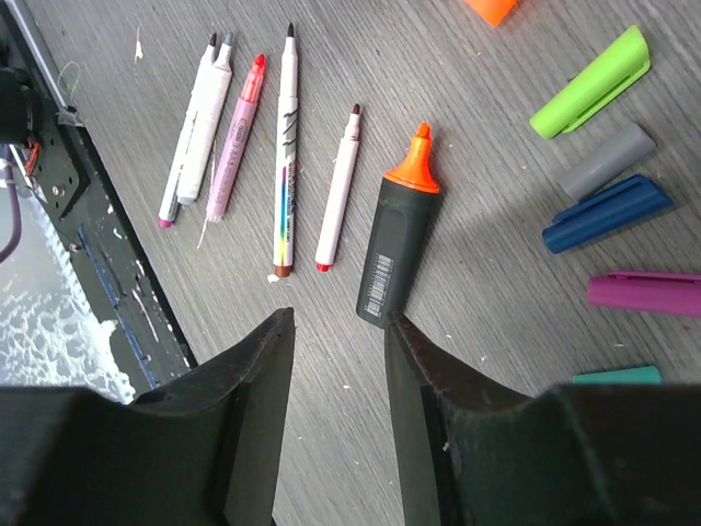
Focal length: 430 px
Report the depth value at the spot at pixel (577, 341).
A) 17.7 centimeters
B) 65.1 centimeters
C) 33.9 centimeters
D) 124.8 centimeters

A)

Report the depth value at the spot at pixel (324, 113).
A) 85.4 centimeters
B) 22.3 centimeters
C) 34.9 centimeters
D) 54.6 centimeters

B)

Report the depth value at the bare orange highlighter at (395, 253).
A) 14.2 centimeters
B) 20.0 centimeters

B)

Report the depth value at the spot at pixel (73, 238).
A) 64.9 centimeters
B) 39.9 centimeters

B)

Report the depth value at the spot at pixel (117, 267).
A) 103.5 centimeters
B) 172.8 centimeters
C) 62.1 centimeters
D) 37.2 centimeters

D)

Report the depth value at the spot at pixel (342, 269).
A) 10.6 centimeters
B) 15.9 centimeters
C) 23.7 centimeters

C)

